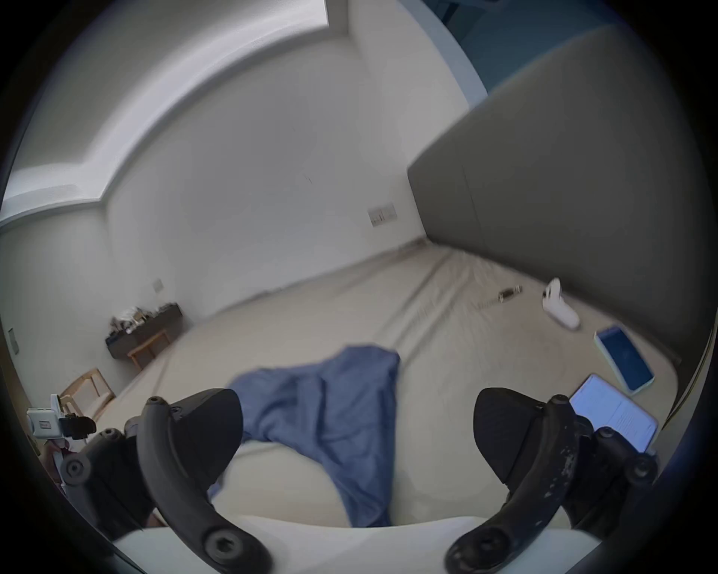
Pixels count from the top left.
[request] What's the camera's distance to the surface at x=286, y=400?
[reply] Looking through the camera, the surface at x=286, y=400 is about 14.6 in away.
[request] What's the camera's distance to the surface at x=288, y=217?
[reply] Looking through the camera, the surface at x=288, y=217 is about 53.5 in away.
[request] What's the camera's distance to the surface at x=420, y=231?
[reply] Looking through the camera, the surface at x=420, y=231 is about 55.0 in away.
